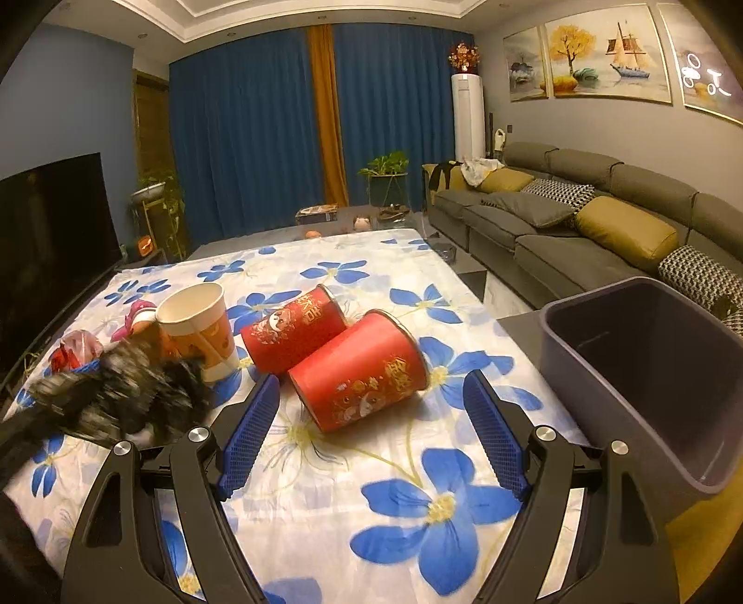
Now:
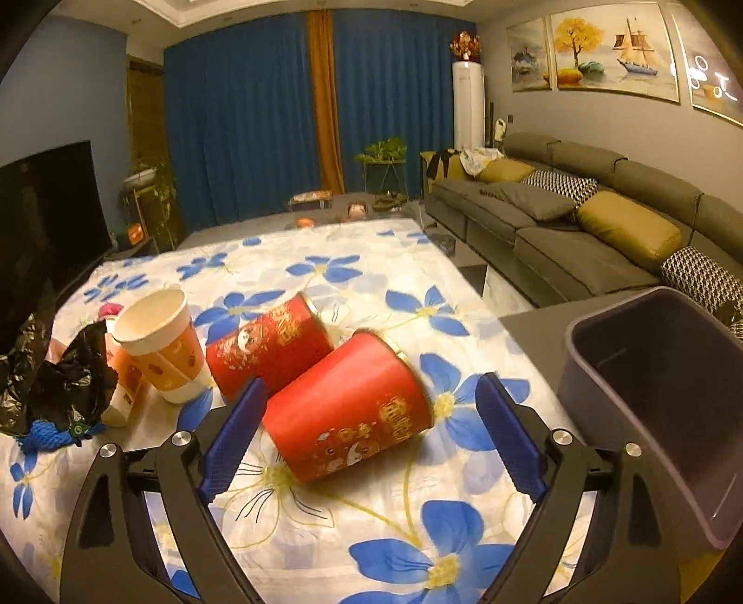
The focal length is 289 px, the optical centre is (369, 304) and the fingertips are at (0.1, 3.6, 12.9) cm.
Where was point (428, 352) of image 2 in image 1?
[426, 336]
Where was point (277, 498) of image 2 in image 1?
[300, 450]
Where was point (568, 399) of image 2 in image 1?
[550, 373]
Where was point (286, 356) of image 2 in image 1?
[309, 335]
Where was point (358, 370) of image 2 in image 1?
[369, 338]
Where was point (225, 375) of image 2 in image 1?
[259, 349]
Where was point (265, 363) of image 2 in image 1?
[292, 339]
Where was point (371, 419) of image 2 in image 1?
[379, 374]
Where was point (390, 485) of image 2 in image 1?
[395, 436]
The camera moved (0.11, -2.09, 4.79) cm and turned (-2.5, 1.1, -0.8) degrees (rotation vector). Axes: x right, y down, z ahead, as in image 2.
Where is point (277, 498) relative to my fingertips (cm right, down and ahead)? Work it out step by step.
Match in image 1: (300, 450)
Lens distortion: too large to triangulate
Depth by eye ≈ 13.6 cm
Right of the camera ≈ -5.5 cm
Down from the camera ≈ 11.5 cm
Offset = (right, down, depth) - fingertips = (-5.5, 11.5, 13.6) - (0.1, 3.6, 12.9) = (-5.6, 7.9, 0.7) cm
Is that point where the fingertips would close? no
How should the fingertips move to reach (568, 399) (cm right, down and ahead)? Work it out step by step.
Match in image 1: (550, 373)
Lens distortion: too large to triangulate
Depth by eye ≈ 16.6 cm
Right of the camera ≈ 14.6 cm
Down from the camera ≈ 7.0 cm
Offset = (right, down, depth) - fingertips = (14.6, 7.0, 16.6) - (0.1, 3.6, 12.9) = (14.5, 3.4, 3.7) cm
Is that point where the fingertips would close? no
